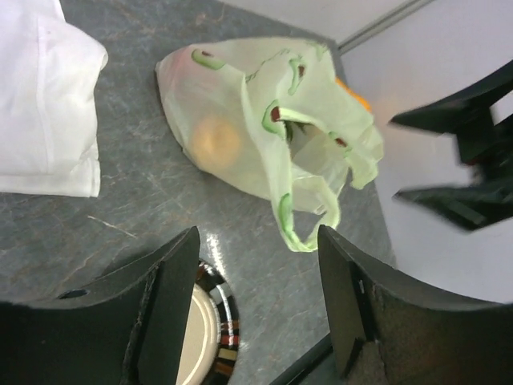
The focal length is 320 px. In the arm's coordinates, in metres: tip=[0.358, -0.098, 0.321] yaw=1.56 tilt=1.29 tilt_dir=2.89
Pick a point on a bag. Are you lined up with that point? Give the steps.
Bag: at (259, 111)
Going straight down, the gripper lands at: (94, 271)
Offset right in the picture ≈ 0.116 m
Offset up in the picture ≈ 0.183 m
Picture right, in the arm's axes = (cos(yaw), sin(yaw)) = (cos(1.56), sin(1.56)) = (0.011, 1.000)
Picture up, in the arm's axes = (-sin(yaw), cos(yaw)) = (-1.000, 0.011)
Move = offset right × picture right + offset up × picture up = 0.116 × (0.011, 1.000) + 0.183 × (-1.000, 0.011) = (-0.182, 0.118) m
New position = tip + move = (0.358, -0.098) + (-0.182, 0.118) = (0.176, 0.020) m
Distance to move = √((-0.182)² + 0.118²) = 0.217 m
Lined up (within 0.02 m)? 0.217 ≥ 0.02, so no
